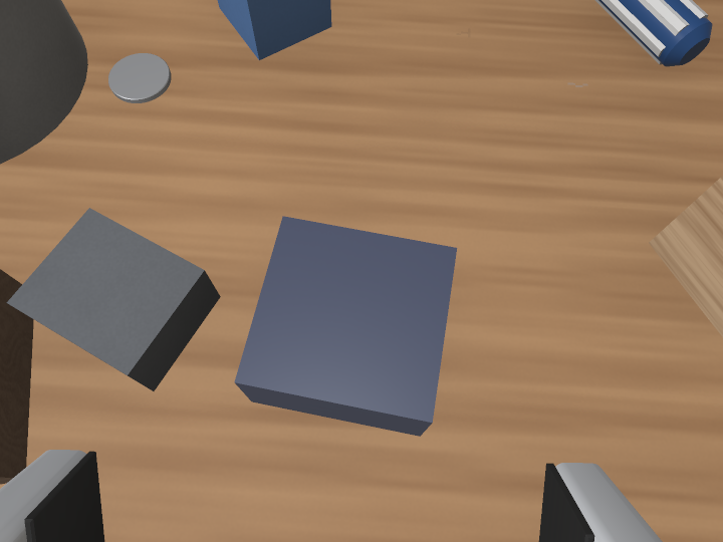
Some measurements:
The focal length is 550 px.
In the wrist view, the vertical jog that puts the tool tip in line with pixel <537, 119> is 0.08 meters up.
Measured against the claw, pixel <537, 119> lies right.
From the end effector fingertips to the coin it is 0.13 meters.
The block at <349, 326> is located 0.04 meters from the end effector's fingertips.
For the arm to point straight at the block at <118, 297>, its up/down shift in the gripper's own frame is 0.04 meters up.
Along the gripper's pointing direction, pixel <632, 230> lies ahead of the fingertips by 0.05 meters.
Compared with the fingertips, the block at <118, 297> sits off to the side by 0.05 meters left.
Compared with the fingertips, pixel <632, 230> sits off to the side by 0.08 meters right.
